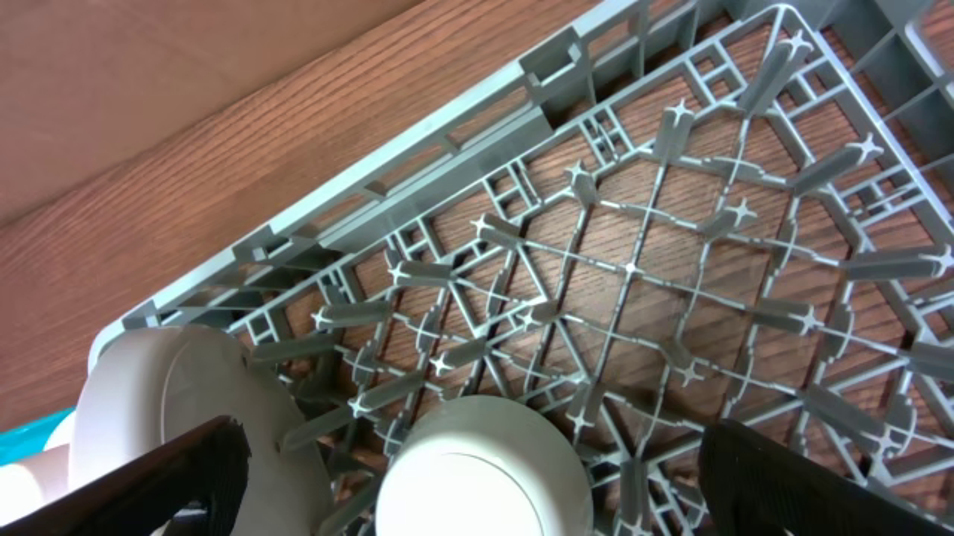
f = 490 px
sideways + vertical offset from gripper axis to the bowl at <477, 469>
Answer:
It's 0.002 metres right and 0.113 metres down in the gripper's frame.
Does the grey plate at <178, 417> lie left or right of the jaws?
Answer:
Left, judging by the image.
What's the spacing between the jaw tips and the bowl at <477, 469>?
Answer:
0.150 metres from the fingertips.
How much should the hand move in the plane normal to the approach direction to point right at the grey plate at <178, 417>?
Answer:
It's 0.126 metres left and 0.073 metres down.
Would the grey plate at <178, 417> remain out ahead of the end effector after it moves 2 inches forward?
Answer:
Yes
